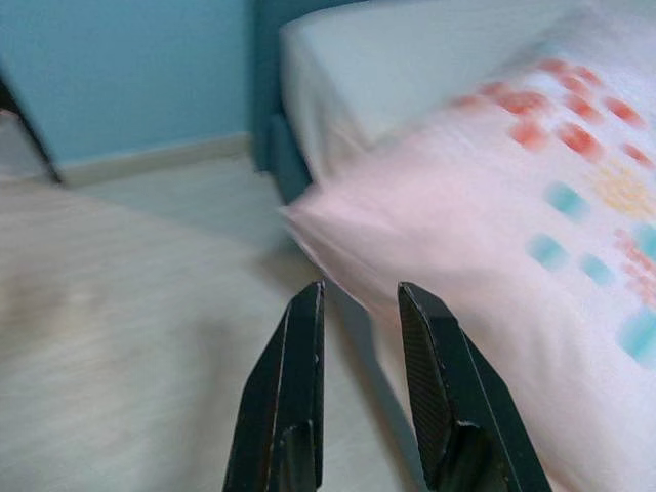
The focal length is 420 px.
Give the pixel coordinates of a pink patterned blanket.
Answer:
(492,215)

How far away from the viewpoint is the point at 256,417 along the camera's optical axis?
0.07 metres

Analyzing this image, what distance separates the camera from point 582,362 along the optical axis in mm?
272

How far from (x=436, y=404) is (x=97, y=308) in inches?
35.86

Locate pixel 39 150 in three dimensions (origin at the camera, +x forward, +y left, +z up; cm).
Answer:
(85.9, 59.6, 18.9)

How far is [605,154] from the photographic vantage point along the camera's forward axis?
1.185 ft

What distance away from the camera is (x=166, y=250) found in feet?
3.00

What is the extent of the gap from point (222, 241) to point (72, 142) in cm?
37.1

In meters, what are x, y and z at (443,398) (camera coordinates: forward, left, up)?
(0.074, -0.020, -0.028)

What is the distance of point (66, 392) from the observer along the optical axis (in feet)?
2.59

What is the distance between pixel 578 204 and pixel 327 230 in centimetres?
20.8

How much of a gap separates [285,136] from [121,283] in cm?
45.8

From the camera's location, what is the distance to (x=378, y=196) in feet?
1.18

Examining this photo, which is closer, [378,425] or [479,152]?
[479,152]

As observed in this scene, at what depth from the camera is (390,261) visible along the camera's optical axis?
14.09 inches

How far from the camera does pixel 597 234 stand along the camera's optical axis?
319mm
